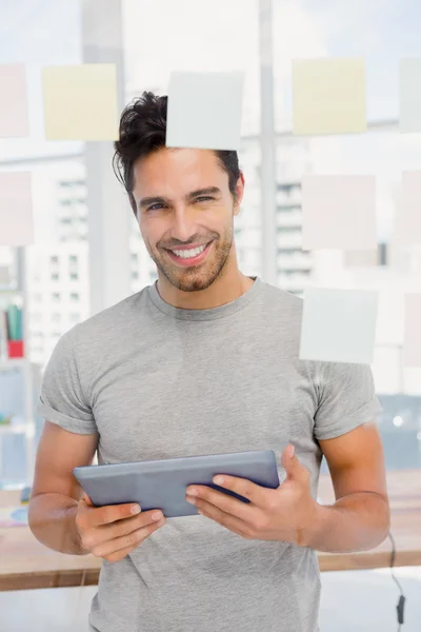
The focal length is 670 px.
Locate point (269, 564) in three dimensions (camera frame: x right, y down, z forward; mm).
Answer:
(77, 322, 869)

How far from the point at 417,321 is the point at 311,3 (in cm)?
44

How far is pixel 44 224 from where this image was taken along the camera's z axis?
88 cm

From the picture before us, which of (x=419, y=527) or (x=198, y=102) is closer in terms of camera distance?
(x=198, y=102)

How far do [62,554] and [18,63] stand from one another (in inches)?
26.3

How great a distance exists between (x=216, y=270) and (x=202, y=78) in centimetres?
24

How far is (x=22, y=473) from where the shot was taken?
94 cm

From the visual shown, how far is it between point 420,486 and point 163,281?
1.58 feet

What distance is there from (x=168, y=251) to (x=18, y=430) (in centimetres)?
34

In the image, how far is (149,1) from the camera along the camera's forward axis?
855 mm

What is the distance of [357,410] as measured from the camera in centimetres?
86

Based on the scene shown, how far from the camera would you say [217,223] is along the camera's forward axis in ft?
2.64

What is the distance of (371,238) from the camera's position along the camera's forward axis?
88 centimetres

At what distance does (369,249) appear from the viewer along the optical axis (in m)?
0.89

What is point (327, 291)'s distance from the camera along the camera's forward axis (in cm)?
86

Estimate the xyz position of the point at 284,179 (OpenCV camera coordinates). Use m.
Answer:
(0.10, -0.18, 0.87)

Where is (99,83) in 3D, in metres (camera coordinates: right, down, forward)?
(-0.14, -0.29, 0.83)

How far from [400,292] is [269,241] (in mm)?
191

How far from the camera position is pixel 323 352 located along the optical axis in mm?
840

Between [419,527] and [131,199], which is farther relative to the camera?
[419,527]
